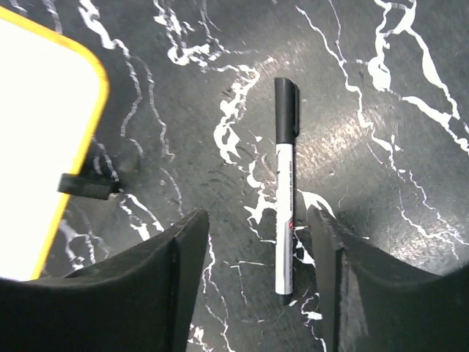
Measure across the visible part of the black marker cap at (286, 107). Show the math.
Real size ≈ 4.1 cm
Opposite edges: (286, 78), (286, 143)
Apparent size = 143 − 78 = 65 px
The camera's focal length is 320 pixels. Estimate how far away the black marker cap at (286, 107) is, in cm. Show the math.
Depth = focal length × real size / apparent size = 320 × 4.1 / 65 = 20.2 cm
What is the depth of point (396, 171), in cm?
18.9
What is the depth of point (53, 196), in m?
0.206
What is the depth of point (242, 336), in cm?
21.1
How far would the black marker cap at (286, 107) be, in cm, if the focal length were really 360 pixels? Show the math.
Depth = focal length × real size / apparent size = 360 × 4.1 / 65 = 22.7 cm
